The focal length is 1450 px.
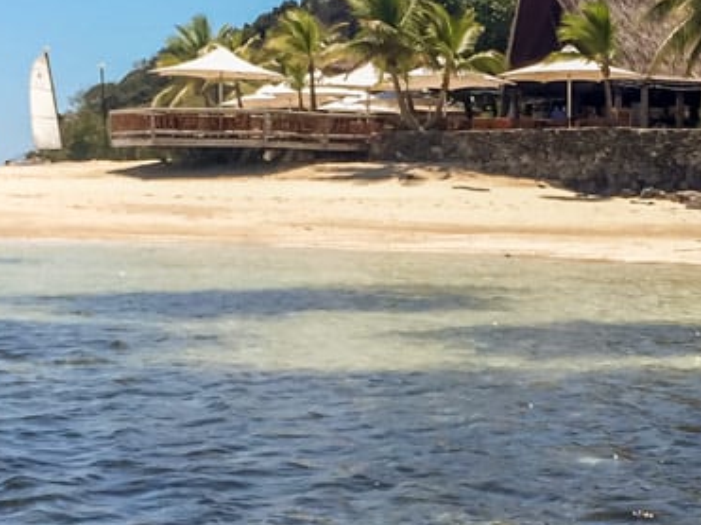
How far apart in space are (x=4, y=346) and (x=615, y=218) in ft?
55.8

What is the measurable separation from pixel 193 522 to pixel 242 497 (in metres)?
0.62

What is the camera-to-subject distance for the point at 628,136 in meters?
33.9

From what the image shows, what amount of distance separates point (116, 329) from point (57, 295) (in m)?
3.82

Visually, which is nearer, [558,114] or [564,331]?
[564,331]

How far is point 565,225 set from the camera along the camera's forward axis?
2899 centimetres

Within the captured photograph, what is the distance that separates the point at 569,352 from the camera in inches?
585

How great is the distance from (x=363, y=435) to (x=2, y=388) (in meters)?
3.71

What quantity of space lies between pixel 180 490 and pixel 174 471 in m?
0.53

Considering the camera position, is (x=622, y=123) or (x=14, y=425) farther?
(x=622, y=123)

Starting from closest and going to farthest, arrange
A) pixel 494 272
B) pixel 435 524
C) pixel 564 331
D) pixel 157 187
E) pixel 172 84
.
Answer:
pixel 435 524 < pixel 564 331 < pixel 494 272 < pixel 157 187 < pixel 172 84

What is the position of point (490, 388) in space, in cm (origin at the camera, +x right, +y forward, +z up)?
(124, 1278, -110)

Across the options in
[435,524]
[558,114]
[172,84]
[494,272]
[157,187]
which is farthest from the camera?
[172,84]

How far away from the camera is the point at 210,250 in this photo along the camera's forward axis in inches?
1077

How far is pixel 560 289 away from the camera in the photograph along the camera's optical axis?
67.2 ft

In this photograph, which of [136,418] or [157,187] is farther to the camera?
[157,187]

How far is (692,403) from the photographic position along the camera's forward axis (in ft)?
39.0

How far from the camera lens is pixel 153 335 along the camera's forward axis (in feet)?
53.4

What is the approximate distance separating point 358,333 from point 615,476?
7.15 m

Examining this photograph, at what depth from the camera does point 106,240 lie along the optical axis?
2901 cm

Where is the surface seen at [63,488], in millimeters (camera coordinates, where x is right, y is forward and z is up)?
(-1731, 9010, -1361)

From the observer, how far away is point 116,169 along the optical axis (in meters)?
41.3

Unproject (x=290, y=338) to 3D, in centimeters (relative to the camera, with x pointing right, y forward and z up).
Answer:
(-64, 1586, -82)
